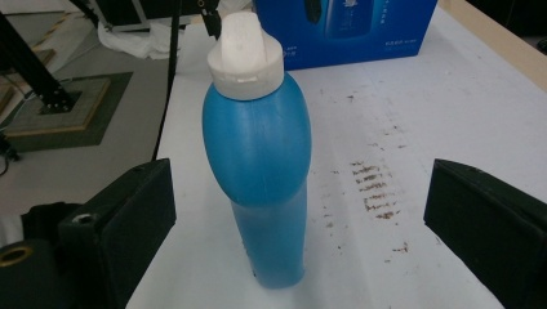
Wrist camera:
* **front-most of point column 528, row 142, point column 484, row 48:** point column 528, row 142
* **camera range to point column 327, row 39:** 402 millimetres
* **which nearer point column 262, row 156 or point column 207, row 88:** point column 262, row 156
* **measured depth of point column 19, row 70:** 1244 millimetres
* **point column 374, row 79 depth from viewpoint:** 407 millimetres
